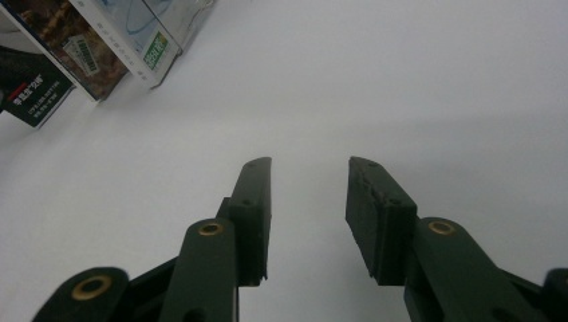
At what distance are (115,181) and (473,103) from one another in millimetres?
251

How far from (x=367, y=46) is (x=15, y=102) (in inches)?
16.78

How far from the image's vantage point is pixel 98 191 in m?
0.24

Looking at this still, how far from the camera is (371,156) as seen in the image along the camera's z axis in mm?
150

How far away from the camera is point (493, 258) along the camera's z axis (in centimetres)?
10.6

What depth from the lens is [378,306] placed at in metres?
0.11

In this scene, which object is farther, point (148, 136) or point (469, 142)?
point (148, 136)

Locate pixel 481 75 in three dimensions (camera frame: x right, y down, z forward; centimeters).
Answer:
(10.2, -4.4, 14.9)

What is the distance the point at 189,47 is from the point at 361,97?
0.23 metres

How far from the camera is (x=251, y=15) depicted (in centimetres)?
30.2

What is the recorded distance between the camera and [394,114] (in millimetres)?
158

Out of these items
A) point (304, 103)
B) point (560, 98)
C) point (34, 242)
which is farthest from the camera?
point (34, 242)

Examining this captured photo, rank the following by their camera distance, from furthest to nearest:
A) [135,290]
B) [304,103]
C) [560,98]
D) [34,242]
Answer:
[34,242] → [304,103] → [560,98] → [135,290]

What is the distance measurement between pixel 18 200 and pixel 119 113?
131mm

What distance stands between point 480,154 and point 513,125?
0.02 m

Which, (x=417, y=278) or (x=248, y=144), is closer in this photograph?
(x=417, y=278)

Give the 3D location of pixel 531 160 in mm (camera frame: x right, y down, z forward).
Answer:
(101, 0, 118)

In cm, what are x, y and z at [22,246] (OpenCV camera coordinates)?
(-21.7, 7.0, 24.0)

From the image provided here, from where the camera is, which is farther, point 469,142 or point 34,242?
point 34,242

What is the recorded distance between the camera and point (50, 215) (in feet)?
0.81

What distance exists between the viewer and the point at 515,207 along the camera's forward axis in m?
0.11

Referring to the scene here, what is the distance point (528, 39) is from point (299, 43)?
0.478 ft

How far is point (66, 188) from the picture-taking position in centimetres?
26.3
